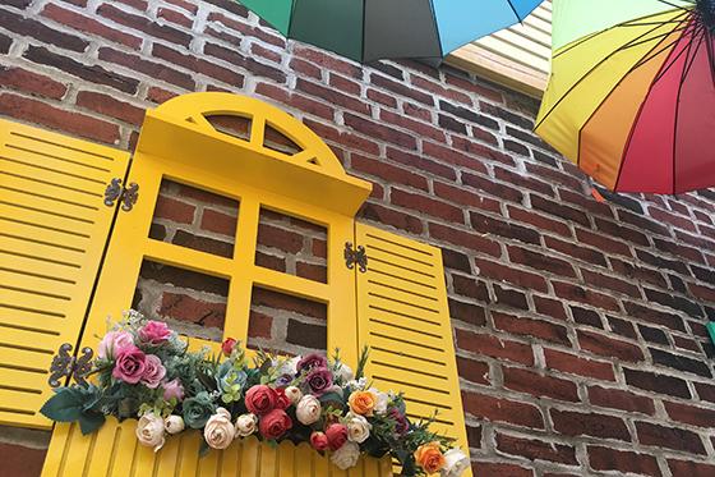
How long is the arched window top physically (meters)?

I'd guess 0.42 m.

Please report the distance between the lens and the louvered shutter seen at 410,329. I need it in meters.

Approximately 1.56 m.

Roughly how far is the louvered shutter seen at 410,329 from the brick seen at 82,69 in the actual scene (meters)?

Around 0.75 m, point to point.

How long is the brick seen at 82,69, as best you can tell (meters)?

It's 0.21 m long.

